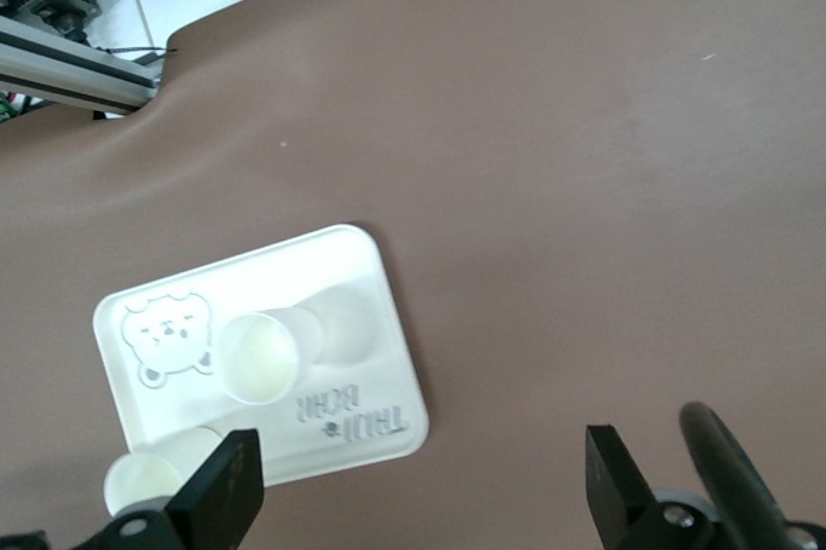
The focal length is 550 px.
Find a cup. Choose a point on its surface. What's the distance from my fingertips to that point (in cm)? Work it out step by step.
Where the fingertips would meet: at (422, 435), depth ~ 16.4 cm
Cup: at (267, 349), depth ~ 45.0 cm
Forward = object depth - fingertip depth = 45.0 - 16.4 = 28.6 cm
Right of the fingertips ~ -14.6 cm
Down from the fingertips ~ 3.5 cm
Total distance = sqrt(forward**2 + right**2 + down**2) = sqrt(28.6**2 + (-14.6)**2 + 3.5**2) = 32.3 cm
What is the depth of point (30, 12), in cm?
51.4
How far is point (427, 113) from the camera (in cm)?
49.5
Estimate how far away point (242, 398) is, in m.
0.44
